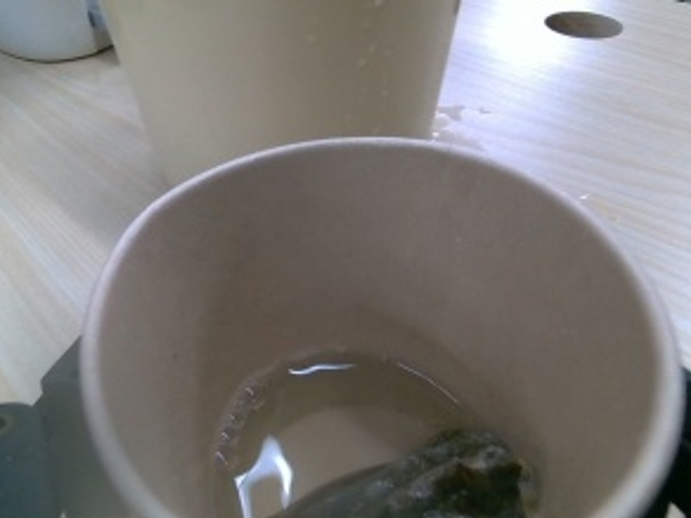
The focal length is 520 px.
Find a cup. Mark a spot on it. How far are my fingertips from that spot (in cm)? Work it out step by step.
Where the fingertips would meet: at (335, 313), depth ≈ 11.2 cm
Cup: at (375, 244), depth ≈ 12.0 cm
Ahead = object depth - fingertip depth = 12.0 - 11.2 = 0.8 cm
Right of the fingertips ≈ 1.0 cm
Down from the fingertips ≈ -1.5 cm
Distance = sqrt(ahead^2 + right^2 + down^2) = sqrt(0.8^2 + 1.0^2 + (-1.5)^2) = 2.0 cm
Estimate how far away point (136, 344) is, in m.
0.081
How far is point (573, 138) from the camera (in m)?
0.255
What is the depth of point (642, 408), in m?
0.064
